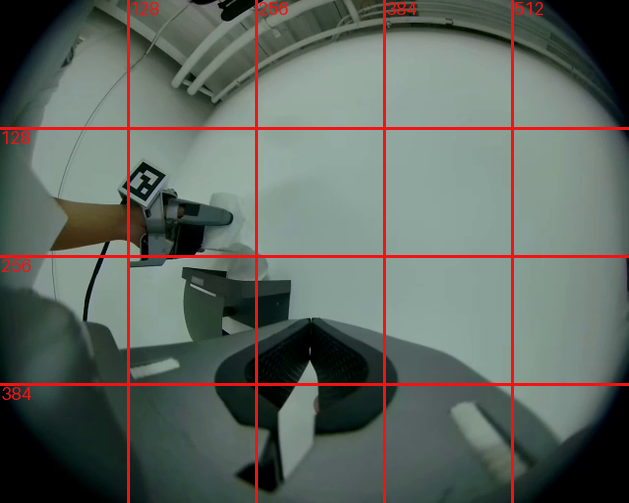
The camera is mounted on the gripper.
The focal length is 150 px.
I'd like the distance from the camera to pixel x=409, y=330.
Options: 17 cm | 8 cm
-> 17 cm
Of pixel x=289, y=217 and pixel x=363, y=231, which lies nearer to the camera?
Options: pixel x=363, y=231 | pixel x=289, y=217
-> pixel x=363, y=231
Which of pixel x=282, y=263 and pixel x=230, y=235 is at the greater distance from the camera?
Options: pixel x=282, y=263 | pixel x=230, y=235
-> pixel x=282, y=263
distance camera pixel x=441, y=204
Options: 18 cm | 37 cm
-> 18 cm
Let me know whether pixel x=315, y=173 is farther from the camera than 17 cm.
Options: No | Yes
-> Yes
